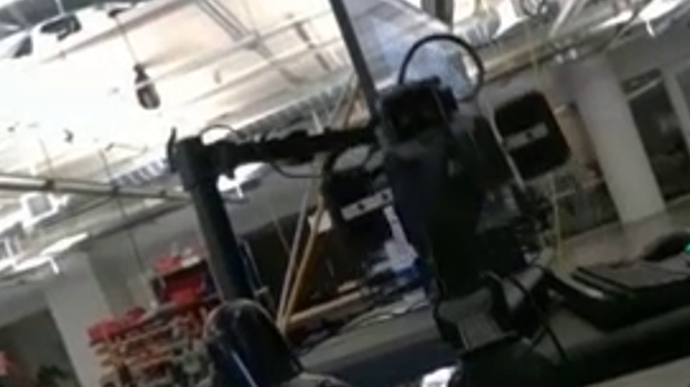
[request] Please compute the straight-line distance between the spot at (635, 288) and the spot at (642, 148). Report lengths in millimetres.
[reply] Roughly 4359 millimetres.
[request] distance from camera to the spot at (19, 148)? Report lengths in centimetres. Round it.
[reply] 532 centimetres.
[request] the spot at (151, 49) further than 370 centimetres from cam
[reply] Yes
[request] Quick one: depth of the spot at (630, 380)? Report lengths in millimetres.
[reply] The spot at (630, 380) sits about 983 millimetres away.
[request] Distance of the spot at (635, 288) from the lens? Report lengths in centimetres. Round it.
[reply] Close to 106 centimetres.
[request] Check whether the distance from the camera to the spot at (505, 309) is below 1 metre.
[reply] Yes
